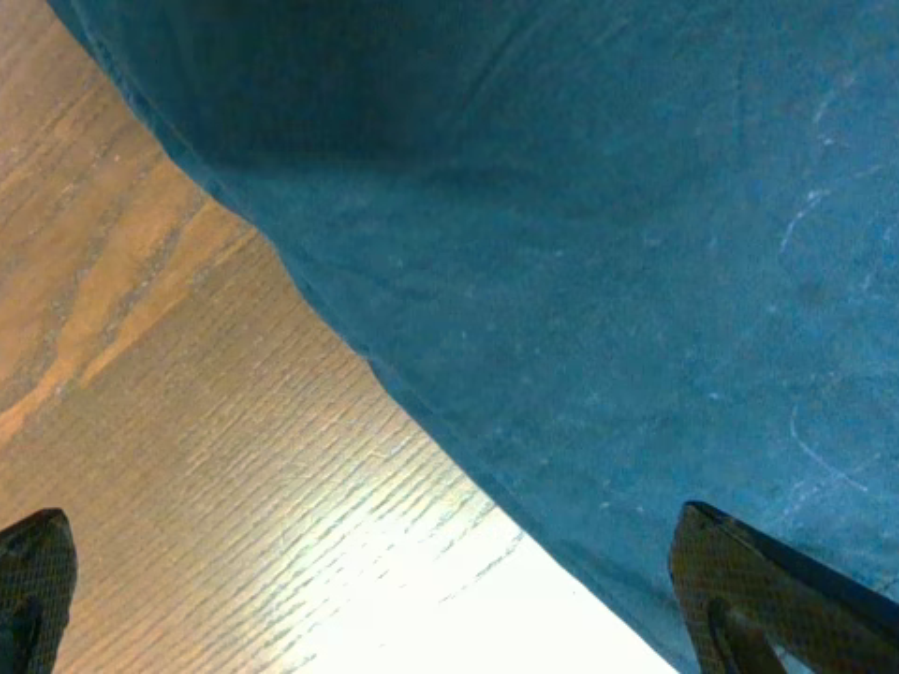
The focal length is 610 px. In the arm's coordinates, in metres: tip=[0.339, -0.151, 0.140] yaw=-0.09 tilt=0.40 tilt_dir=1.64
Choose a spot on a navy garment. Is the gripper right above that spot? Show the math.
Navy garment: pixel (607, 206)
Going straight down, the gripper lands at: (394, 407)
Error right in the picture: about 0.078 m
Error up in the picture: about 0.076 m
Picture right, in the arm's axes = (cos(yaw), sin(yaw)) = (cos(-0.09), sin(-0.09)) = (0.996, -0.090)
Picture up, in the arm's axes = (-sin(yaw), cos(yaw)) = (0.090, 0.996)
Move = error right * picture right + error up * picture up = 0.078 * (0.996, -0.090) + 0.076 * (0.090, 0.996) = (0.085, 0.069) m
New position = tip + move = (0.339, -0.151) + (0.085, 0.069) = (0.424, -0.082) m
Length of the move = sqrt(0.085^2 + 0.069^2) = 0.109 m
Lined up (within 0.02 m)? 0.109 >= 0.02, so no
